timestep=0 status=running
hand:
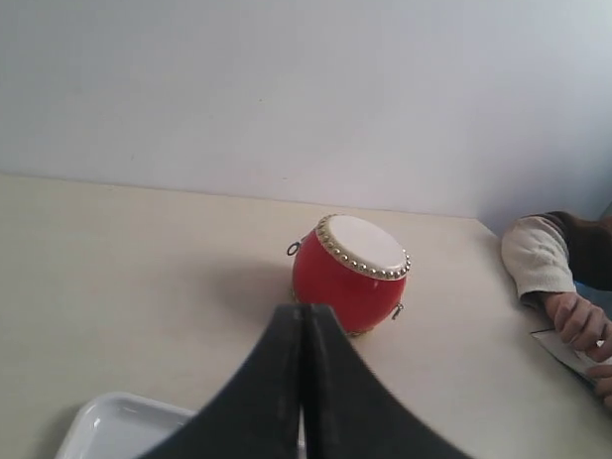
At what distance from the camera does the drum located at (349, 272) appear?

0.536 m

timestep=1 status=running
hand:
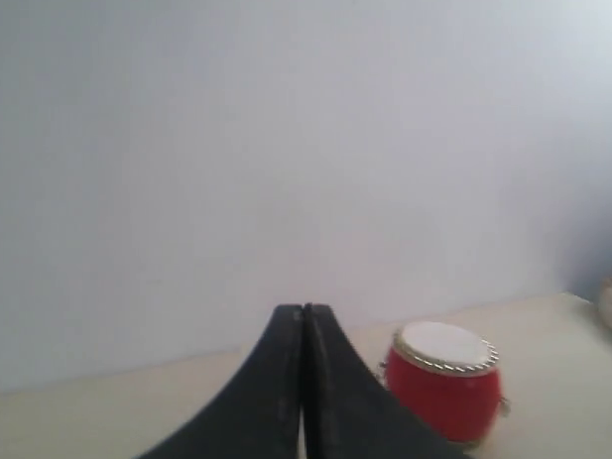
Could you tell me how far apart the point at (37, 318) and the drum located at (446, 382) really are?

0.504 m

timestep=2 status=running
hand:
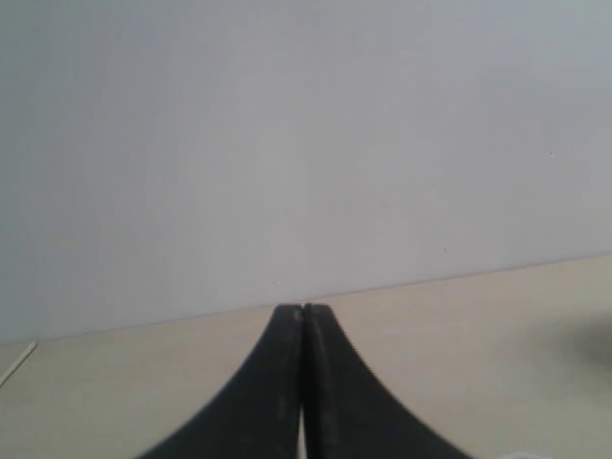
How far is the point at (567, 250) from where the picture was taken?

0.711 m

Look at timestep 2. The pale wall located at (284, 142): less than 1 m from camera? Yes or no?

Yes

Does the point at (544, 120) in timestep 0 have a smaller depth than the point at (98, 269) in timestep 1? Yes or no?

No

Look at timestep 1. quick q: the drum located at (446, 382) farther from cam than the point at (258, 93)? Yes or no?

No

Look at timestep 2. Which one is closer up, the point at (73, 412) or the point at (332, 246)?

The point at (73, 412)

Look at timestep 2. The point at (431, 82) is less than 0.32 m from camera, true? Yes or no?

No

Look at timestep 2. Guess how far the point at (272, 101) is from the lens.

0.607 m

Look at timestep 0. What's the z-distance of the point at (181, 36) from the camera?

0.576 m

